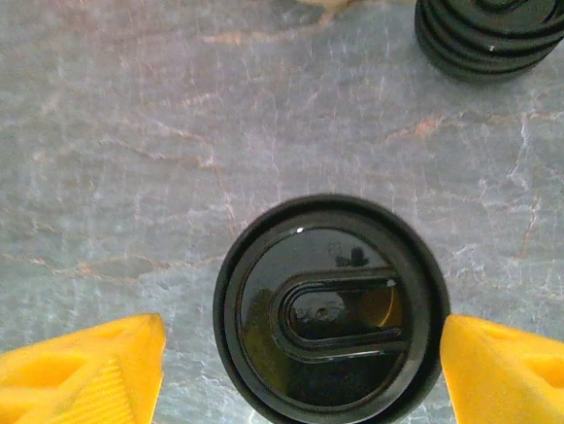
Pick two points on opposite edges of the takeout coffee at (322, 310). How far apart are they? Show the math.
True size ≈ 8.6 cm
Opposite edges: (213, 310), (449, 310)
Apparent size = 449 − 213 = 236 px
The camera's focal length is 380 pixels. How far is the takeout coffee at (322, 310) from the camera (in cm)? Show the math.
Distance from the camera = focal length × true size / apparent size = 380 × 8.6 / 236 = 13.8 cm
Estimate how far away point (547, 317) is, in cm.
22.4
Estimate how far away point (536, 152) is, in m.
0.242
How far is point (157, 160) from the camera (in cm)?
29.0
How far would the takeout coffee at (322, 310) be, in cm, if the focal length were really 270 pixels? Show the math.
Distance from the camera = focal length × true size / apparent size = 270 × 8.6 / 236 = 9.8 cm
